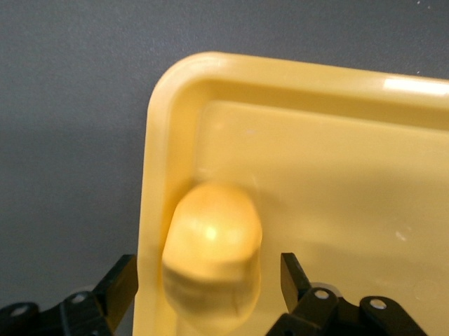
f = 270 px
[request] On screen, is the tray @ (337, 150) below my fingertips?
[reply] no
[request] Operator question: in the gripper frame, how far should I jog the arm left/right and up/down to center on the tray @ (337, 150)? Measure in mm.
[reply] right by 83 mm / up by 74 mm
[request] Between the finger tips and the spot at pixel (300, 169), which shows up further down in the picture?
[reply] the finger tips
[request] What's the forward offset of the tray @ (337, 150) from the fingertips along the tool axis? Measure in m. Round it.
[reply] 0.02 m
